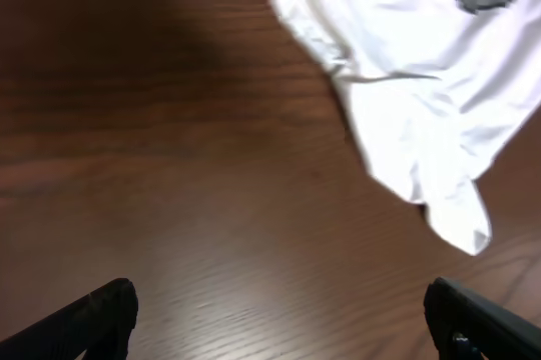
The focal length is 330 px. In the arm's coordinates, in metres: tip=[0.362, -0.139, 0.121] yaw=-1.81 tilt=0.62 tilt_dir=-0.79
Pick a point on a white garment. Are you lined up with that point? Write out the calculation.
White garment: pixel (446, 73)
Spot straight below the gripper: (212, 240)
Error right in the picture ≈ 0.202 m
Error up in the picture ≈ 0.143 m
Picture right, in the arm's axes = (cos(yaw), sin(yaw)) = (cos(-1.81), sin(-1.81)) = (-0.237, -0.972)
Picture up, in the arm's axes = (-sin(yaw), cos(yaw)) = (0.972, -0.237)
Move = error right × picture right + error up × picture up = 0.202 × (-0.237, -0.972) + 0.143 × (0.972, -0.237) = (0.091, -0.230) m
New position = tip + move = (0.362, -0.139) + (0.091, -0.230) = (0.453, -0.369) m
Length of the move = √(0.091² + (-0.230)²) = 0.247 m
Lined up (within 0.02 m)? 0.247 ≥ 0.02, so no
